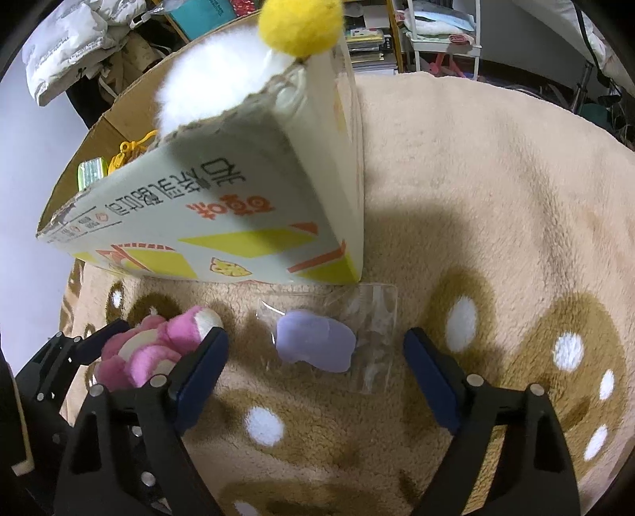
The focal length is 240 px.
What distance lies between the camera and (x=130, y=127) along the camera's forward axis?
166 millimetres

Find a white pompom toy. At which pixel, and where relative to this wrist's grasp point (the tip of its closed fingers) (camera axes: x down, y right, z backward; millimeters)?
[222,79], offset (-77, -22, 89)

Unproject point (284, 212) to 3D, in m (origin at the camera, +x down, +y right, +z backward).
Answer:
(-0.014, -0.009, -0.064)

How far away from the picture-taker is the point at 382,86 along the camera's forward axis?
0.612 feet

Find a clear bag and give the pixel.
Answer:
[373, 337]

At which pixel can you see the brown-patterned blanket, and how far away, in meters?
[516, 198], 0.116 meters

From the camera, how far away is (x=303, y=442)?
11.3cm

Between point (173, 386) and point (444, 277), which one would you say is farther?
point (444, 277)

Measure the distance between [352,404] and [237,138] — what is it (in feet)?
0.416

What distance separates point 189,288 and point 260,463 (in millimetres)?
132

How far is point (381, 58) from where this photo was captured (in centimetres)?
59.7

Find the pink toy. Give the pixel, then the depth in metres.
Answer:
(158, 349), 0.104 metres

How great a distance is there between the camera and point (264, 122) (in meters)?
0.036

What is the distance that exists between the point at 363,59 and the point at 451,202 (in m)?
0.827

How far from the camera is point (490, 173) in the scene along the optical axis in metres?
0.127

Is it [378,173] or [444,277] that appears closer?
[444,277]

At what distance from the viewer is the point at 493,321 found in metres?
0.103

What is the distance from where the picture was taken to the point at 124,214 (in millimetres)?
64

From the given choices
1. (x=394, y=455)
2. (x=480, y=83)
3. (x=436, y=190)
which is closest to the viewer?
(x=394, y=455)

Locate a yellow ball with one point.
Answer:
[300,24]

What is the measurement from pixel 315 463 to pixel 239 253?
123 mm

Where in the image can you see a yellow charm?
(117, 160)

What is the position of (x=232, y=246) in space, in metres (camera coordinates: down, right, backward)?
(-0.007, -0.031, -0.088)
